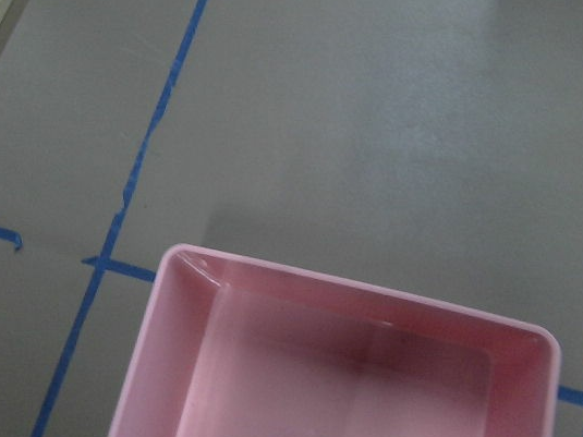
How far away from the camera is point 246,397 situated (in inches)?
15.29

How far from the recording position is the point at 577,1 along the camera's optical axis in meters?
0.46

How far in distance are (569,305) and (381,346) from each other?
5.74 inches

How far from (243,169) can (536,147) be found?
0.25m

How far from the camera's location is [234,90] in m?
0.47

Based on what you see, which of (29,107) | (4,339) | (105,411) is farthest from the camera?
(29,107)

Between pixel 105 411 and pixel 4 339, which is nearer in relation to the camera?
pixel 105 411

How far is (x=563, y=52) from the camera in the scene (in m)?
0.44

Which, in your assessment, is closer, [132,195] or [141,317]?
[141,317]

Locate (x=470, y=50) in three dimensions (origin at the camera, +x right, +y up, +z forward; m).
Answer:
(0.160, 0.151, 0.455)

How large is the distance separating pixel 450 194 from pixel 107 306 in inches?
12.00

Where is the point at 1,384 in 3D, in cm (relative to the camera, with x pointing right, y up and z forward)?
(-24.5, -14.0, 42.1)

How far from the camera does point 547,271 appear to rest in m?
0.39

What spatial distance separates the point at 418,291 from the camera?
40.2 centimetres

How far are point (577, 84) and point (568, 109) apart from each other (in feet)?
0.08

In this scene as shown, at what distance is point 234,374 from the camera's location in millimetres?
395

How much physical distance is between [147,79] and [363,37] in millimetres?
210

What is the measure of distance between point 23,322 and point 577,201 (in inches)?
18.68

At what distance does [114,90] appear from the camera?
489 mm

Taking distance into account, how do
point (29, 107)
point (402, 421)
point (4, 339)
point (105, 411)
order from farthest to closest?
point (29, 107)
point (4, 339)
point (105, 411)
point (402, 421)

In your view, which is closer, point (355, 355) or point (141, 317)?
point (355, 355)

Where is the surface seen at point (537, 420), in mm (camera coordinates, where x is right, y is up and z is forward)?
(138, -113, 283)

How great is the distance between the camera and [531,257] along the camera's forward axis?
399mm
